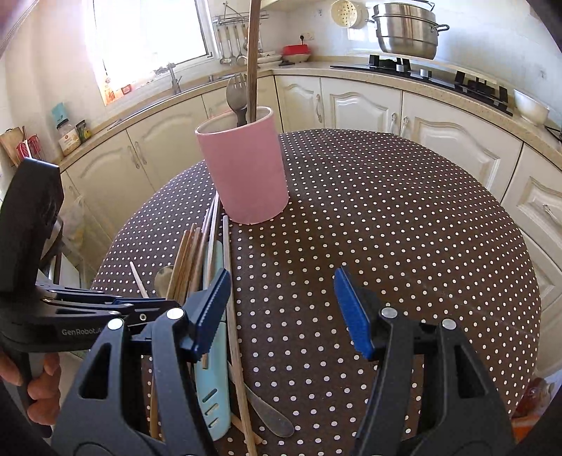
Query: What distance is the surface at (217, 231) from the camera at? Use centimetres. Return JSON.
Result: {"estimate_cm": 23.9}
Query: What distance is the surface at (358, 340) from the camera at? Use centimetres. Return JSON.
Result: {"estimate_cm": 7.2}
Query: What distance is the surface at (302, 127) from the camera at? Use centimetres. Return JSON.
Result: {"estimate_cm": 112.9}
